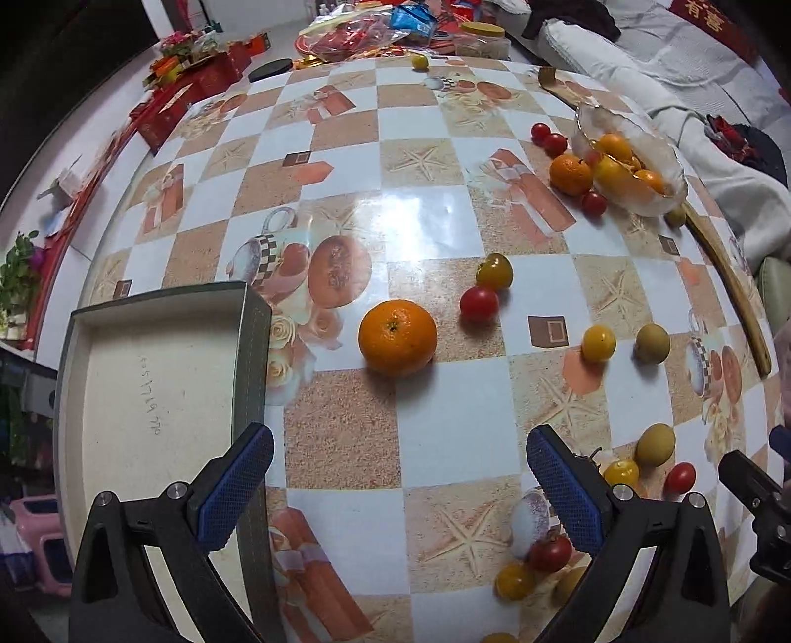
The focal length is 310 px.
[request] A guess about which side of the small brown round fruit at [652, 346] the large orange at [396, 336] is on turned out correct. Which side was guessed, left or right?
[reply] left
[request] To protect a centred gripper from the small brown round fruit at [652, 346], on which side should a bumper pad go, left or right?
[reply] right
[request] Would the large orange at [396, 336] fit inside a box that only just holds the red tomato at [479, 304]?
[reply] no
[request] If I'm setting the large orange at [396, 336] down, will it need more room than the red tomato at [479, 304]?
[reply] yes
